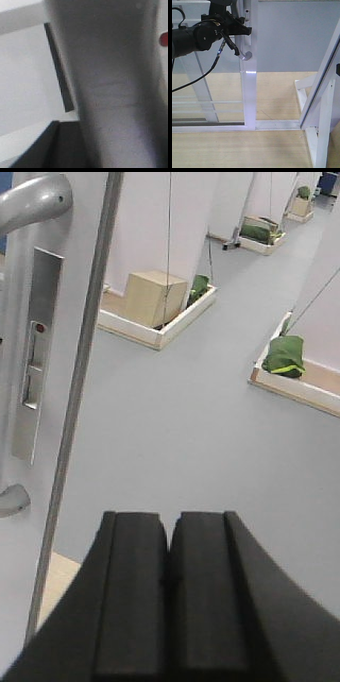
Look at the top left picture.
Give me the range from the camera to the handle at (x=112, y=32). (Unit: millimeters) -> around 76 mm
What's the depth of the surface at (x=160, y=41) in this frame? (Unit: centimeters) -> around 22.9 cm
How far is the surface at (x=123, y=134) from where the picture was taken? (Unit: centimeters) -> around 9.2 cm
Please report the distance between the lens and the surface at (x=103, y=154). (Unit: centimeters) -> around 9.7 cm
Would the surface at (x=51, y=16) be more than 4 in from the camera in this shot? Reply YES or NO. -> NO
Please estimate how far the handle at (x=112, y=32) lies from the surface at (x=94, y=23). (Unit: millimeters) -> around 4 mm
